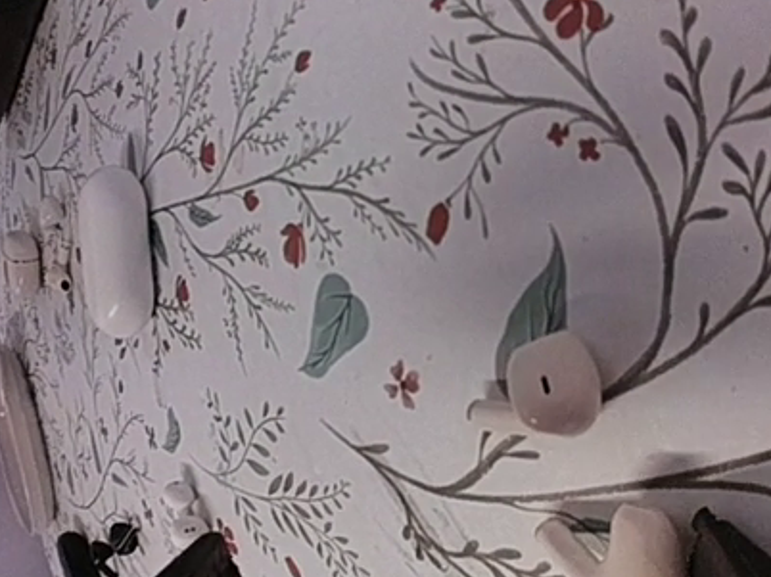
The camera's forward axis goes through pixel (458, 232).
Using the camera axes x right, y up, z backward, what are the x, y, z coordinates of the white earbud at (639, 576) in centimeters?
(3.0, -5.7, -9.6)
